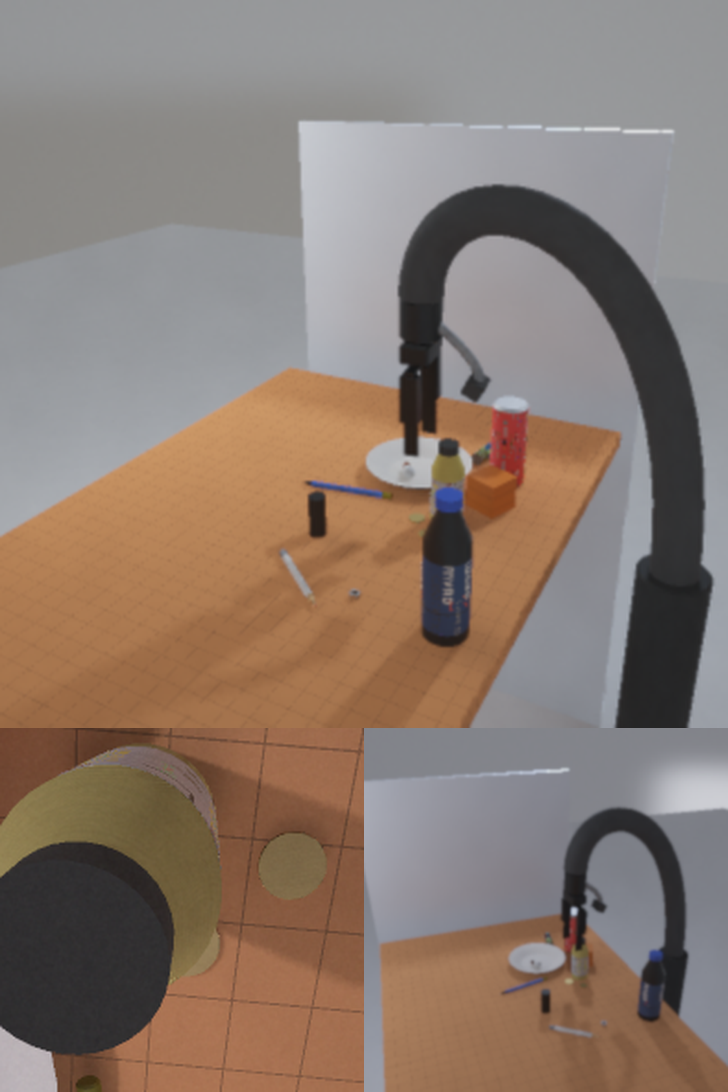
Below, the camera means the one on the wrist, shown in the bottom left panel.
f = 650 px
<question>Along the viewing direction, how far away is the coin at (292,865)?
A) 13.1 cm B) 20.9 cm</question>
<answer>B</answer>
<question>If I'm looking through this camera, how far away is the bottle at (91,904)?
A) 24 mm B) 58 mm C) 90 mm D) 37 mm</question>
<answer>C</answer>
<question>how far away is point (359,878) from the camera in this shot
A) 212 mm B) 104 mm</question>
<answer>A</answer>
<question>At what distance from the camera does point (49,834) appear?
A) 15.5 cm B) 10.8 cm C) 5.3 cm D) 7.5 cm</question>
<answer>B</answer>
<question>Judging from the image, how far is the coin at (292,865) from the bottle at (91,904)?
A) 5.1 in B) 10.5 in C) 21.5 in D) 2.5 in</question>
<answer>A</answer>
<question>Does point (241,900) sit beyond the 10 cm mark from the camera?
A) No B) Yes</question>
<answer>B</answer>
